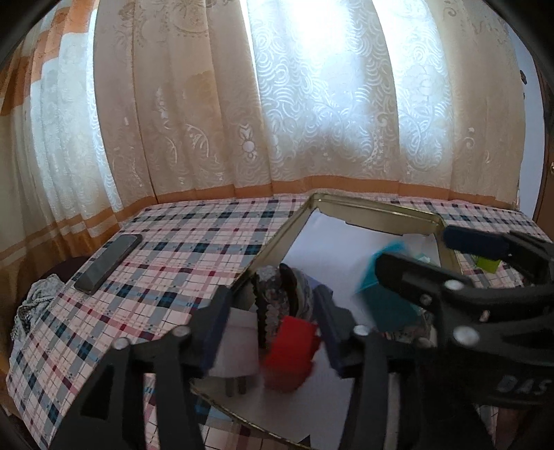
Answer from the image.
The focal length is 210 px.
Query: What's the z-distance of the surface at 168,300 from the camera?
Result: 22.2 centimeters
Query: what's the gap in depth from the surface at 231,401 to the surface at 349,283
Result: 9.3 centimeters
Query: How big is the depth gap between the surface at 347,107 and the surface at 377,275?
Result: 22.8 centimeters
